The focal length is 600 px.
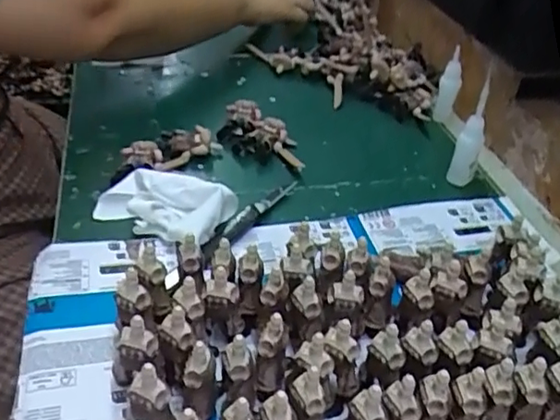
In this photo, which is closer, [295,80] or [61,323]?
[61,323]

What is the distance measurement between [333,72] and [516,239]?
0.346 meters

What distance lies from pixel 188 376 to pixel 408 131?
0.410 metres

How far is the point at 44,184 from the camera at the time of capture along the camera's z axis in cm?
73.2

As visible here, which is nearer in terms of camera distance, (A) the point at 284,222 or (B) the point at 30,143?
(A) the point at 284,222

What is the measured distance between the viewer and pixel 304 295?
37.4 centimetres

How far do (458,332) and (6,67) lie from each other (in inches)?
38.00

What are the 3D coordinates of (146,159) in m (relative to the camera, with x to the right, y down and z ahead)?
(-0.121, -0.045, 0.539)

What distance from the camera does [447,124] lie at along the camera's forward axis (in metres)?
0.665

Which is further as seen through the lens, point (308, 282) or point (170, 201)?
point (170, 201)

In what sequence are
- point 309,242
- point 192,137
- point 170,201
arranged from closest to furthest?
point 309,242
point 170,201
point 192,137

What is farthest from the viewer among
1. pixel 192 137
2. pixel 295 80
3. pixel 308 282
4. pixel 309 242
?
pixel 295 80

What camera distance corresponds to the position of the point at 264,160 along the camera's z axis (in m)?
0.578

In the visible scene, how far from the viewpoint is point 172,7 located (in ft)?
2.075

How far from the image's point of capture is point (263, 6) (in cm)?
77.2

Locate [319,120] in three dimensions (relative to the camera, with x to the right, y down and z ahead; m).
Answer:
(0.043, -0.097, 0.647)

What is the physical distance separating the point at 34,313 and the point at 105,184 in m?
0.157

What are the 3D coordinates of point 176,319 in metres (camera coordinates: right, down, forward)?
(-0.059, 0.062, 0.340)

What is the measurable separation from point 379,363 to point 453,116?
0.388 meters

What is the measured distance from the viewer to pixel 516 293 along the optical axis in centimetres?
39.6

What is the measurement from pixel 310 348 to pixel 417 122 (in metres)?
0.391

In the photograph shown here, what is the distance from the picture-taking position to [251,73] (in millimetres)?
736

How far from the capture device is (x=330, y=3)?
0.866 m
